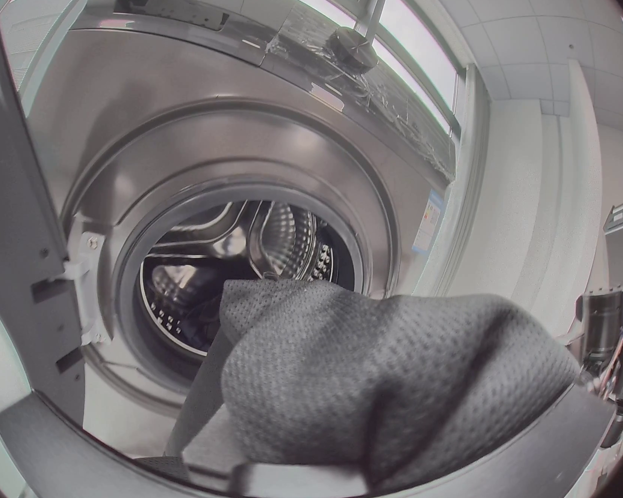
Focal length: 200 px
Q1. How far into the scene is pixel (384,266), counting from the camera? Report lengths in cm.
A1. 29.5 centimetres

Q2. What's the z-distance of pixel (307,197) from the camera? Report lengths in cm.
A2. 19.3 centimetres

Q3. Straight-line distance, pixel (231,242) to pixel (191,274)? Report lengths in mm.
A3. 134 millimetres

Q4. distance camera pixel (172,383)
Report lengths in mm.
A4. 191 millimetres

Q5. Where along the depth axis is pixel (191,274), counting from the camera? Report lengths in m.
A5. 0.433 metres

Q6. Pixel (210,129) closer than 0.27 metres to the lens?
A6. Yes

